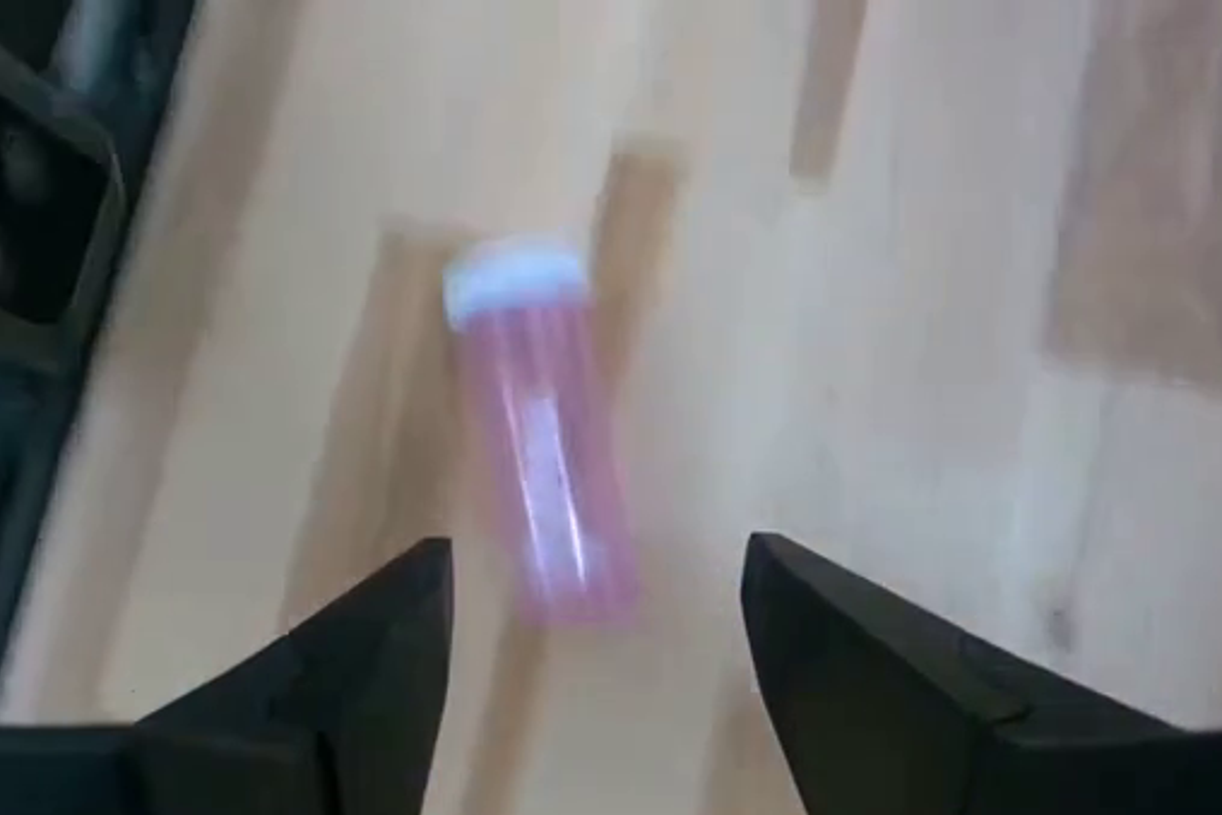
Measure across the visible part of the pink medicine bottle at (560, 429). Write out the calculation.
Real span ~ 2.3 cm
Edges: (484, 441), (605, 423)
Apparent span = sqrt((605 - 484)**2 + (441 - 423)**2) = 122 px
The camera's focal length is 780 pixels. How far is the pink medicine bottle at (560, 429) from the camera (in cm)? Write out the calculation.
Depth = focal length * real span / apparent span = 780 * 2.3 / 122 = 14.7 cm
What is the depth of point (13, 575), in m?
0.159
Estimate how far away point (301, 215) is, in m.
0.162
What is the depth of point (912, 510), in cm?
14.3
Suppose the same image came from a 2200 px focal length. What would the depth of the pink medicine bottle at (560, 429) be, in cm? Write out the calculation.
Depth = focal length * real span / apparent span = 2200 * 2.3 / 122 = 41.5 cm
